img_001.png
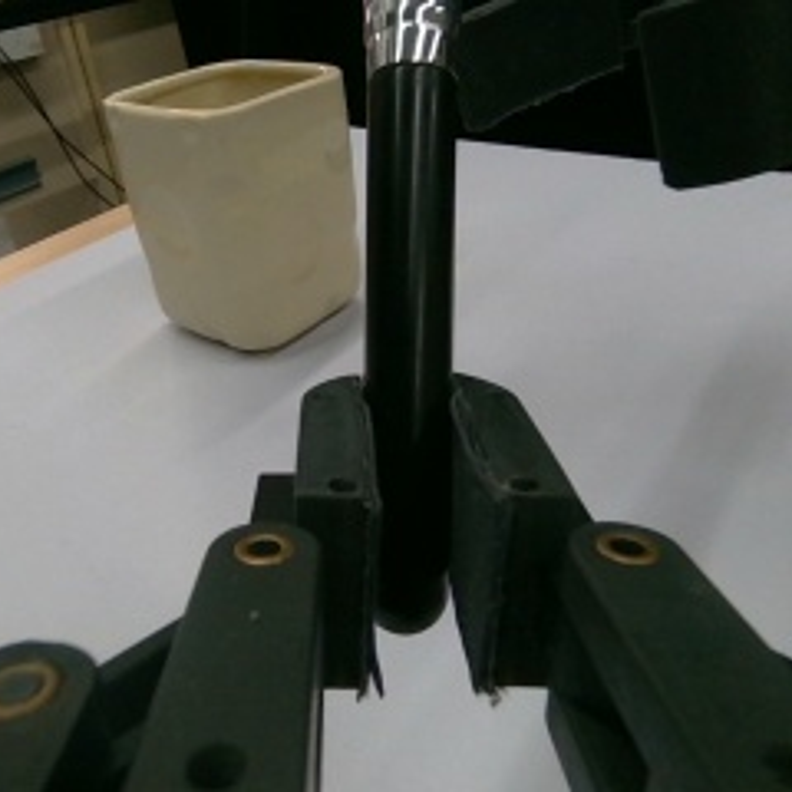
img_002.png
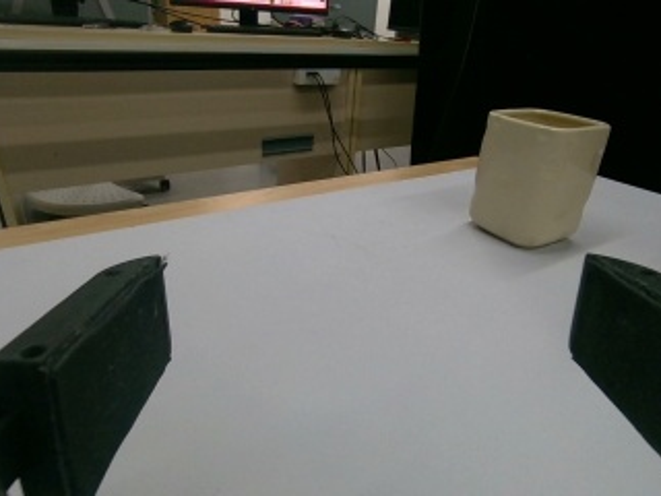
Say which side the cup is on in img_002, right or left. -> right
